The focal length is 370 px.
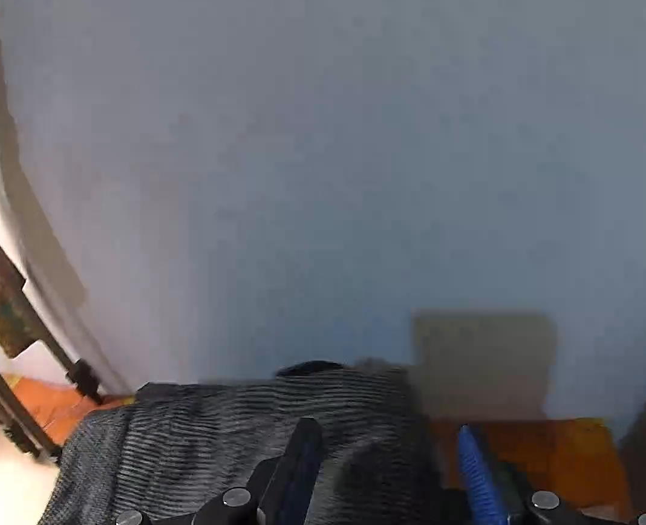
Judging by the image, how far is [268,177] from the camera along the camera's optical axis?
0.184 meters

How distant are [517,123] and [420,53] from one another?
0.170 ft

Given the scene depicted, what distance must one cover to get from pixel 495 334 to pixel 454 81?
14.6 cm

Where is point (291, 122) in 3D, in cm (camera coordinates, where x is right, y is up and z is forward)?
(-1.6, 6.6, 16.7)

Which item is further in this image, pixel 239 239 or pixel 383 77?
pixel 239 239

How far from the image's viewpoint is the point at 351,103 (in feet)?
0.511

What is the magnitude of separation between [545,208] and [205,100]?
0.173m

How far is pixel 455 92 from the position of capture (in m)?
0.142

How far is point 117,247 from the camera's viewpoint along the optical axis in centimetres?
23.2

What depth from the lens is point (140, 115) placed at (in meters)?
0.178

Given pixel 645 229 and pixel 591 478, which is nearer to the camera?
pixel 645 229

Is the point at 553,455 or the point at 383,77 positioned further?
the point at 553,455

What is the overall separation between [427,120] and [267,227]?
0.099 metres

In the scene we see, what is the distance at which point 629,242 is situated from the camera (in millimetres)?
148

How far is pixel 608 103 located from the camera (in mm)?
120

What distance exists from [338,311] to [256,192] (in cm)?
8.5

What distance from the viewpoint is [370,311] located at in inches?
8.48

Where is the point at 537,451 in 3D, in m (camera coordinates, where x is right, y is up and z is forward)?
(0.163, -0.142, 0.225)

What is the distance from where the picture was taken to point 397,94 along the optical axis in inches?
5.86

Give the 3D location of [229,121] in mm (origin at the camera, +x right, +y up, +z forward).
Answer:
(-47, 70, 172)

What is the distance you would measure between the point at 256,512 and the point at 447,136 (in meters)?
0.156
